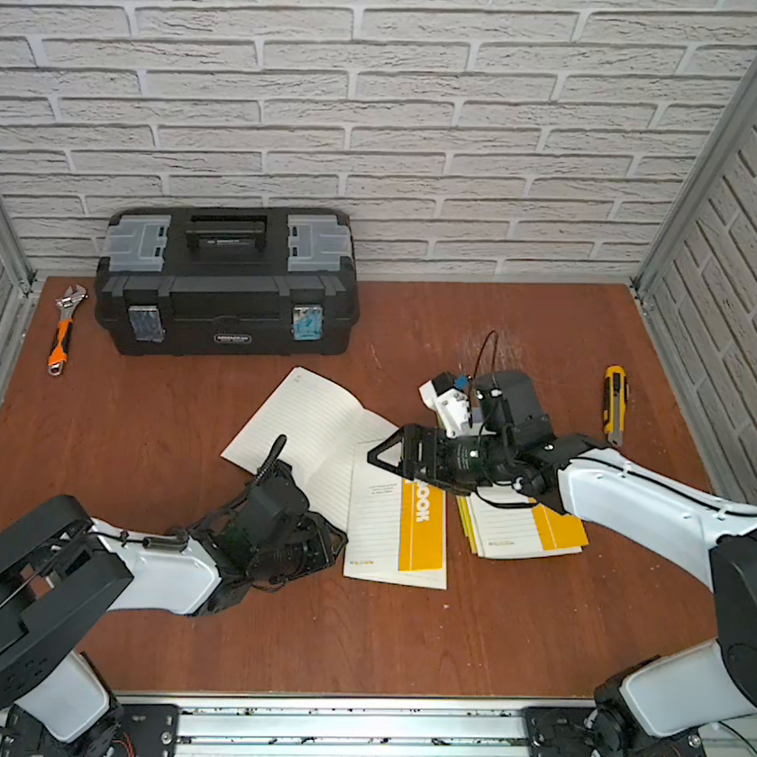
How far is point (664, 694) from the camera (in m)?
0.604
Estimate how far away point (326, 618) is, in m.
0.847
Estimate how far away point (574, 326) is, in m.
1.162
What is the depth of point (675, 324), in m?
1.186
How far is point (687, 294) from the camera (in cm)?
115.4
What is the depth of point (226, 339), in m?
1.062
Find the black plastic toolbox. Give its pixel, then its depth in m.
(170, 280), 0.980 m
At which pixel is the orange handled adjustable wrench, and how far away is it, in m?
(59, 347), 1.109 m
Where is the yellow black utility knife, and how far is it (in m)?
(615, 378), 1.074 m
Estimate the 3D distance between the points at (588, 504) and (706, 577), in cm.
12.6
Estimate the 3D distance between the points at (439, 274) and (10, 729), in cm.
97.9
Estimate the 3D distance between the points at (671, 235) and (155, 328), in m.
0.910
